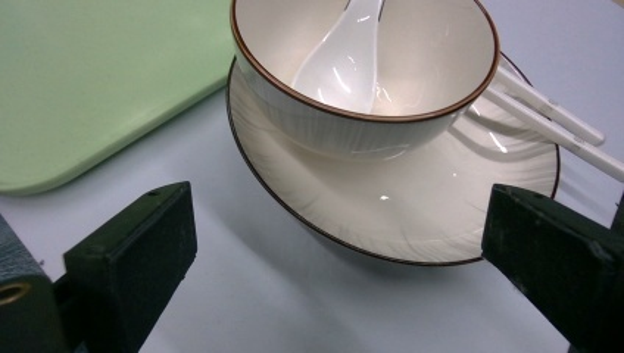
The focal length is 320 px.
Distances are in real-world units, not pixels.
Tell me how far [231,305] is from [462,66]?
14.9 centimetres

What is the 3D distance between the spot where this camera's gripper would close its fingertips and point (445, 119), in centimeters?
4.8

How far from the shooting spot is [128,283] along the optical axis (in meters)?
0.06

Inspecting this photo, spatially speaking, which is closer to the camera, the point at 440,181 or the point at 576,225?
the point at 576,225

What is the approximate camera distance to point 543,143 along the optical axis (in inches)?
7.06

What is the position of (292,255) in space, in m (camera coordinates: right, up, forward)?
(-0.009, -0.037, 0.152)

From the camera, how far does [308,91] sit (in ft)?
0.55

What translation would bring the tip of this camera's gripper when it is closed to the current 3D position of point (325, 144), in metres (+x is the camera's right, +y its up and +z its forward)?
(-0.003, 0.019, 0.014)

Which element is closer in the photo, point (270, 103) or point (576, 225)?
point (576, 225)

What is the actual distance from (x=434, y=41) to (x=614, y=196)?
0.510ft

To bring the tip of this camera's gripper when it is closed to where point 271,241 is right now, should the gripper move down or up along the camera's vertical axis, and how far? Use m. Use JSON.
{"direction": "down", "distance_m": 0.025}

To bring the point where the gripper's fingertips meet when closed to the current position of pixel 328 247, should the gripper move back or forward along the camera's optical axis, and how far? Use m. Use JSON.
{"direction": "forward", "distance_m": 0.043}

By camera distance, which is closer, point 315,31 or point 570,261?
point 570,261

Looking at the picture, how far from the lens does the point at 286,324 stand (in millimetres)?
137

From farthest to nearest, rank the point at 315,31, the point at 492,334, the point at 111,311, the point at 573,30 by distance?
the point at 573,30
the point at 315,31
the point at 492,334
the point at 111,311

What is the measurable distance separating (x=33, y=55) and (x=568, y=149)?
1.011 ft

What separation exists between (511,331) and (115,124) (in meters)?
0.22

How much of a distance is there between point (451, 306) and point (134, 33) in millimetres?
244

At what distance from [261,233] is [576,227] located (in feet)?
0.39

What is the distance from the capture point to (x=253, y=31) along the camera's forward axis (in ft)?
0.48

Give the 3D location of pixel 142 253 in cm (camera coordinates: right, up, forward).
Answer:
(-3.4, -1.6, 6.4)

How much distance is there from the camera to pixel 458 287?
0.16 meters

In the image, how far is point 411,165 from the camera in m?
0.18

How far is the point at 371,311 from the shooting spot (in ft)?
0.47

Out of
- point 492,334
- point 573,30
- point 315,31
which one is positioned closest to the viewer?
point 492,334

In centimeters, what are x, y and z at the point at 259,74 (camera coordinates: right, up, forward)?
(-1.8, 3.6, 11.2)

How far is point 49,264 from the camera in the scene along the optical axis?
13.5 cm
